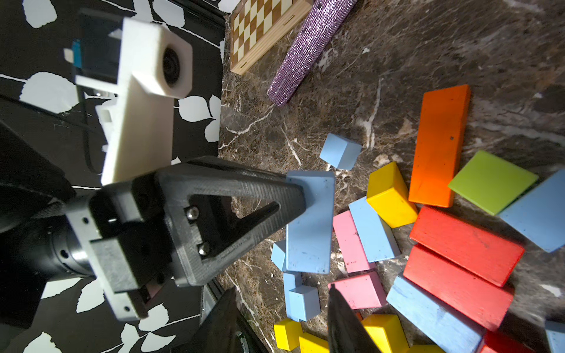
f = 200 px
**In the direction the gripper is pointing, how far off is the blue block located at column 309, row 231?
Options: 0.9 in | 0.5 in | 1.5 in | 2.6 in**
0.9 in

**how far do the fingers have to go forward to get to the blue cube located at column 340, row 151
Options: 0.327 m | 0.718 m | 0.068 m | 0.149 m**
0.149 m

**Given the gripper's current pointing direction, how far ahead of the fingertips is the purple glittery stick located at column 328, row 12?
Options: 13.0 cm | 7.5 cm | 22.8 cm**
22.8 cm

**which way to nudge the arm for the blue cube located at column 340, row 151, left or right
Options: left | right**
right

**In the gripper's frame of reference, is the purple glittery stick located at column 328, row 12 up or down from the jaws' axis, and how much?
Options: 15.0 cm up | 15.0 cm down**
15.0 cm up

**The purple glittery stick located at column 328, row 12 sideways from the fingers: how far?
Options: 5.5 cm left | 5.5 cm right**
5.5 cm right

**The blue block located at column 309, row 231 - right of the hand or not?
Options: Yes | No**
Yes

